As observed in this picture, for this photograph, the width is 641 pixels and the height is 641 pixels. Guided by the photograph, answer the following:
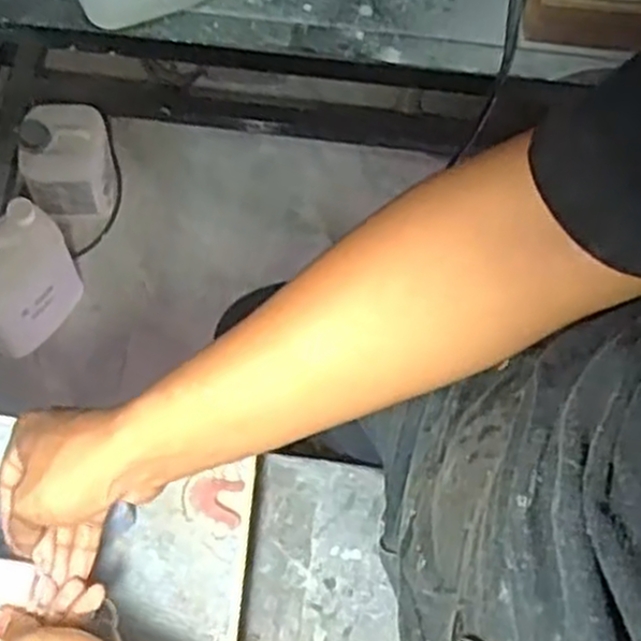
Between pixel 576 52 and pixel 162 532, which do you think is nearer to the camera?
pixel 162 532

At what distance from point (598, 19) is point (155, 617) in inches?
25.65

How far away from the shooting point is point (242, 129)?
1410mm

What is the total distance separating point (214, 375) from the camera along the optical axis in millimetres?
452

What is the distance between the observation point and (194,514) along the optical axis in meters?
0.648

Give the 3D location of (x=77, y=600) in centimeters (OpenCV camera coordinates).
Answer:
(-14.9, 17.1, 51.1)

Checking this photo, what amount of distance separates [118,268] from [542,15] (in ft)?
2.996

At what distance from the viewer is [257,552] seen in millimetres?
651

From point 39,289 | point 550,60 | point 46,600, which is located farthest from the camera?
point 39,289

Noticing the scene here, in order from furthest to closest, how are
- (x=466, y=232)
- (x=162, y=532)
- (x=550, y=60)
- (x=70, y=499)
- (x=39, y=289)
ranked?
1. (x=39, y=289)
2. (x=550, y=60)
3. (x=162, y=532)
4. (x=70, y=499)
5. (x=466, y=232)

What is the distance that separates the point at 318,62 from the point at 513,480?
55.8cm

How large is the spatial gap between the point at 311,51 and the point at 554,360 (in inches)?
20.06

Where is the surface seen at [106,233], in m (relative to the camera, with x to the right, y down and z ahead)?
(-0.382, -0.155, 1.472)

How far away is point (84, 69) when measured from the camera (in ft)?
4.161

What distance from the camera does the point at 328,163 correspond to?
1532 millimetres

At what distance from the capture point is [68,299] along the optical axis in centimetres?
134.8

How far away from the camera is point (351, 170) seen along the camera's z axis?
154.4cm

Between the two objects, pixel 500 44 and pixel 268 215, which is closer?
pixel 500 44

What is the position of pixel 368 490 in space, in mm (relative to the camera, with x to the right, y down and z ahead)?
(36, 133, 677)

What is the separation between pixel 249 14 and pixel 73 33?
175mm

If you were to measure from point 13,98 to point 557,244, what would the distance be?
3.636 ft

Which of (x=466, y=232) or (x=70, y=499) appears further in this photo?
(x=70, y=499)

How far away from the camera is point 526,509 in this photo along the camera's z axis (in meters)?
0.365
